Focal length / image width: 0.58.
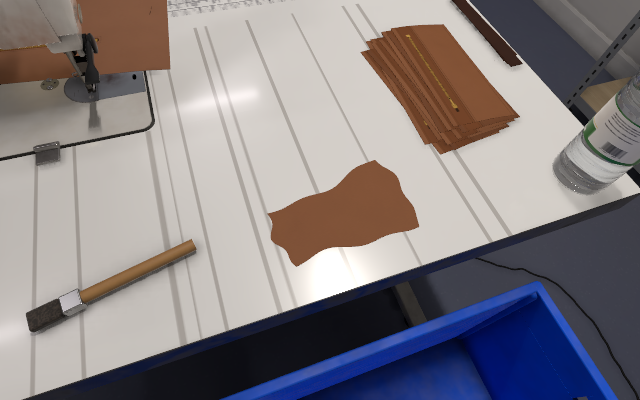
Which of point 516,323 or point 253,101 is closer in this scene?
point 253,101

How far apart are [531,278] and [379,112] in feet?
3.252

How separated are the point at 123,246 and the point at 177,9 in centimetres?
39.4

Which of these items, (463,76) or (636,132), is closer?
(636,132)

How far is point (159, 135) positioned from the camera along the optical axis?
453 mm

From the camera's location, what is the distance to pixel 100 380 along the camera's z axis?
1.091ft

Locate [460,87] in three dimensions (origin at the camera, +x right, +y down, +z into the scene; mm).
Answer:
(193, -155, 522)

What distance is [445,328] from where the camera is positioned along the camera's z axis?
19.87 inches

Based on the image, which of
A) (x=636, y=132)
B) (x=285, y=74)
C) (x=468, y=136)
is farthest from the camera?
(x=285, y=74)

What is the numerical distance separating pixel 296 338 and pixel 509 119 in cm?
81.0

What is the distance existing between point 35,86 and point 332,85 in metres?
0.376

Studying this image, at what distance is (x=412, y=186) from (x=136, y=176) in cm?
31.1

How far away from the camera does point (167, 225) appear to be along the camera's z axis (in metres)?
0.393

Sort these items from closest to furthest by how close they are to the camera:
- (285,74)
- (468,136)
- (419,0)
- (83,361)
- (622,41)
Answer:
1. (83,361)
2. (468,136)
3. (285,74)
4. (419,0)
5. (622,41)

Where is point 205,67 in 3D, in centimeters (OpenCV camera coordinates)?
(-15.6, -18.1, 51.9)

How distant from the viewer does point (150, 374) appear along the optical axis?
989 millimetres

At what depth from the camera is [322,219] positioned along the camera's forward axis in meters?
0.408

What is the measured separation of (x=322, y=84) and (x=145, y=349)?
0.376 meters

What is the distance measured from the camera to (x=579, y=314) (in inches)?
45.42

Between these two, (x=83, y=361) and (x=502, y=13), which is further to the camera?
(x=502, y=13)

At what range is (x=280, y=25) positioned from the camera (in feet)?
1.895

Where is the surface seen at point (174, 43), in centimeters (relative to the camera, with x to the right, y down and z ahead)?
(-20.7, -22.2, 54.0)

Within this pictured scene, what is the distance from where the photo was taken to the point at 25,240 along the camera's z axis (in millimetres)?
374
